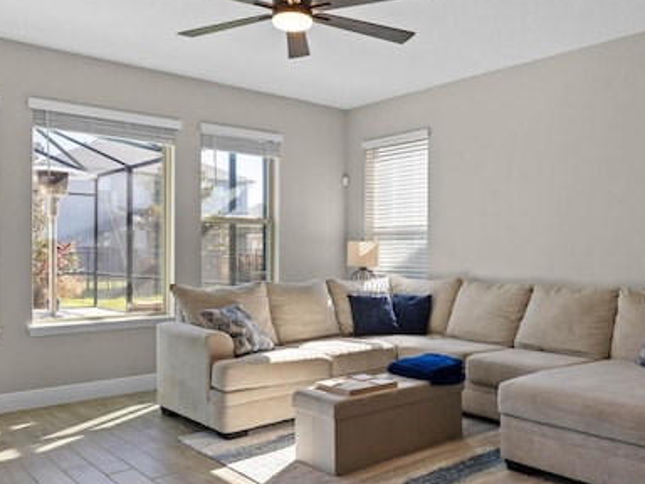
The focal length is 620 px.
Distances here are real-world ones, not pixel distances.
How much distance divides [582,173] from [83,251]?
409cm

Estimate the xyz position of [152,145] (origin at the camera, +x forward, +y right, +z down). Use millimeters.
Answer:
(5594, -1521, -859)

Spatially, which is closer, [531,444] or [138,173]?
[531,444]

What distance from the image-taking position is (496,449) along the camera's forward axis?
12.0ft

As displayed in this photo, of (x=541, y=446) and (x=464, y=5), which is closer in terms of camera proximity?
(x=541, y=446)

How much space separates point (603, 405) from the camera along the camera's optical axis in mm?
2890

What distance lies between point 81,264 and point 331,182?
2.78m

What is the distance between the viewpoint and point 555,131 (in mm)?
4964

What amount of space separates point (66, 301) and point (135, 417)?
125 cm

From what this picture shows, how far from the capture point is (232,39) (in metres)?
4.63

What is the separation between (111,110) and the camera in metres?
5.20

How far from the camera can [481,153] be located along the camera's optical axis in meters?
5.53

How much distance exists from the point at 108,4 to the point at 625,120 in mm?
3678

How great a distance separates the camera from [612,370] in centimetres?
352

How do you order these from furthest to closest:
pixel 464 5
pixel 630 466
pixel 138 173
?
pixel 138 173 → pixel 464 5 → pixel 630 466

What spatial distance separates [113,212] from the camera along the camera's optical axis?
5402mm

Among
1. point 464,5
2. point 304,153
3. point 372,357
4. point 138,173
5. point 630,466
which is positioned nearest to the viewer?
point 630,466

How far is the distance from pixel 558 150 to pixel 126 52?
353 cm

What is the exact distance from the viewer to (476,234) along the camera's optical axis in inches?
219

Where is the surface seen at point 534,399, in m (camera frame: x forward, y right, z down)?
(3.17, 1.11, 0.82)

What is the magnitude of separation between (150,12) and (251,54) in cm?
100

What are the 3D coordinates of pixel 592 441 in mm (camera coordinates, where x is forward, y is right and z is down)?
(2943, 1319, 974)

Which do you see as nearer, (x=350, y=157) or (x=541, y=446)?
(x=541, y=446)
